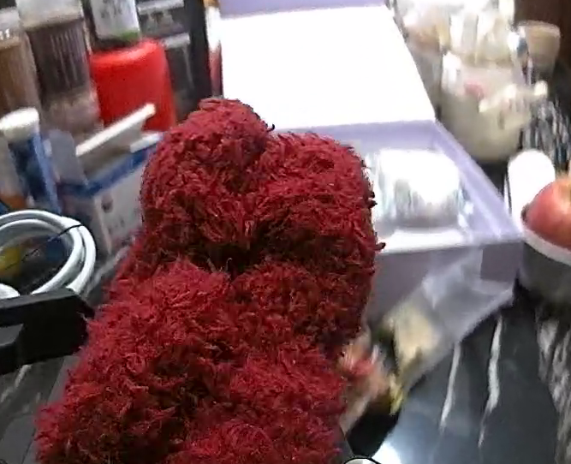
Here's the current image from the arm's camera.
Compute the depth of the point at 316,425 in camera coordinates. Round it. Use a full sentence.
Seen from the camera, the point at 316,425 lies at a depth of 8 centimetres.
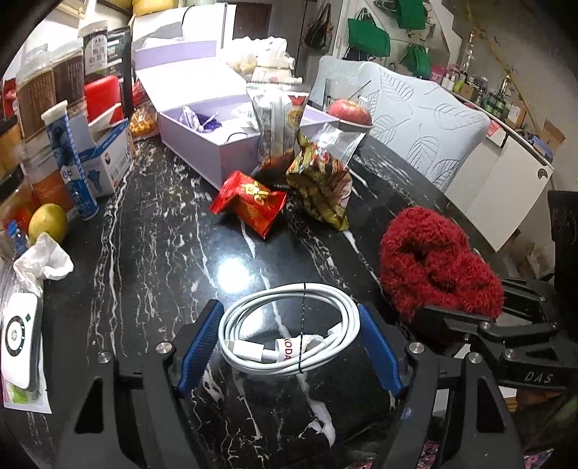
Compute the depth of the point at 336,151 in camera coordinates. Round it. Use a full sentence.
Seen from the camera, the point at 336,151 lies at a depth of 26 centimetres.
